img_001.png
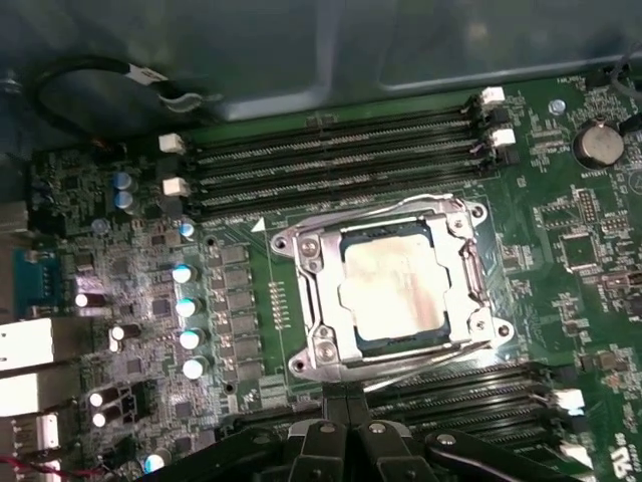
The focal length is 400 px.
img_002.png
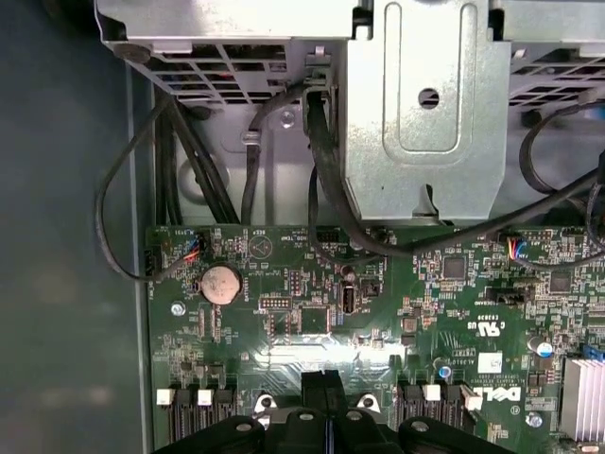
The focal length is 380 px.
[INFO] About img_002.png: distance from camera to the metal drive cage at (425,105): 110 mm.
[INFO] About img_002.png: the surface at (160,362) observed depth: 202 mm.
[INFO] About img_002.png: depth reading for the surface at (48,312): 126 mm.
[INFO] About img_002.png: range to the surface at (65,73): 133 mm.
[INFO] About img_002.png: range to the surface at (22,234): 114 mm.
